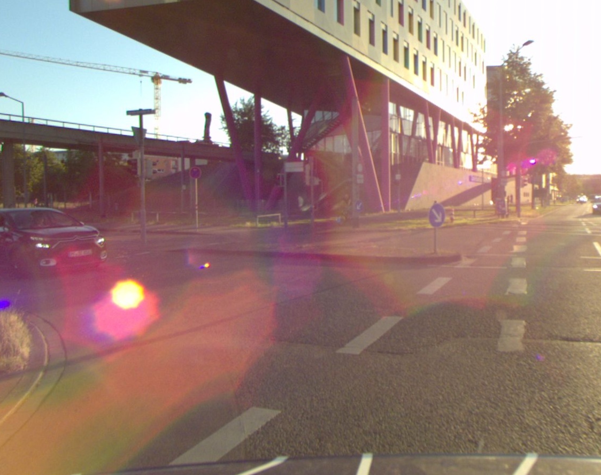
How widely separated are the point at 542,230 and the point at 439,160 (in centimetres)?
4327

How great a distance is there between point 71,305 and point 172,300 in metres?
1.71

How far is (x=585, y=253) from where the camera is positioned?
12.0 meters

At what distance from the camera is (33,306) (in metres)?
8.93

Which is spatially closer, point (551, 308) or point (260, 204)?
point (551, 308)

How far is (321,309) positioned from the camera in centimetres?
752

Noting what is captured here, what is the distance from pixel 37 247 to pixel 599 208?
37.3m

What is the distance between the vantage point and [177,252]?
15.7 m

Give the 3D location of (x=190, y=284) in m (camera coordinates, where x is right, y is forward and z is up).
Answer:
(-2.09, 10.21, -0.92)

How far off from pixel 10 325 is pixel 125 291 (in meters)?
2.73

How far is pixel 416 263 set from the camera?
10859mm

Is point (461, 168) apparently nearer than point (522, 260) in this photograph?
No

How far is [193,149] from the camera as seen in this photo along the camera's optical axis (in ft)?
171

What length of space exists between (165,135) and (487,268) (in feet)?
143

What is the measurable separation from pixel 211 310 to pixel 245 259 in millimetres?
5633

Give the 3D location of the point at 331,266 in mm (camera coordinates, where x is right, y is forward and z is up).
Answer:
(861, 11842, -674)

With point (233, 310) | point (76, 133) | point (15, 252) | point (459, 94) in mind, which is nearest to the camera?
point (233, 310)

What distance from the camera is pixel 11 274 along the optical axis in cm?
1103

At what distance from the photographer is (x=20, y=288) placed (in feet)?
35.2

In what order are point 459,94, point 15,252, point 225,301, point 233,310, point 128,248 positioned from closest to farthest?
point 233,310, point 225,301, point 15,252, point 128,248, point 459,94

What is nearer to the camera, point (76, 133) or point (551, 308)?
point (551, 308)

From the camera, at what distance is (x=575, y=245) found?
13.6 meters

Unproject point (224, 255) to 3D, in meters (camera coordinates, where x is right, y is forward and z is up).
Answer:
(-1.94, 13.87, -0.47)
